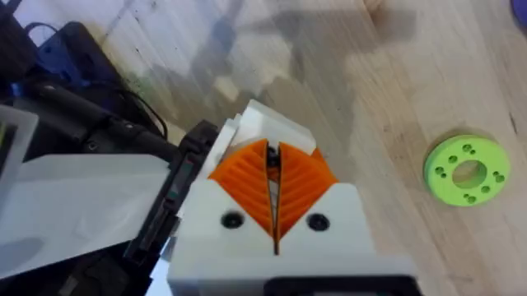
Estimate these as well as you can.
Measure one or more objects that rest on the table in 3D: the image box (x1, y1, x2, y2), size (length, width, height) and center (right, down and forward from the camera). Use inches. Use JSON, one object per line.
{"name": "lime green ring", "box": [424, 135, 511, 206], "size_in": [3.7, 3.3, 0.8], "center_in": [9.4, 1.0, 14.1]}

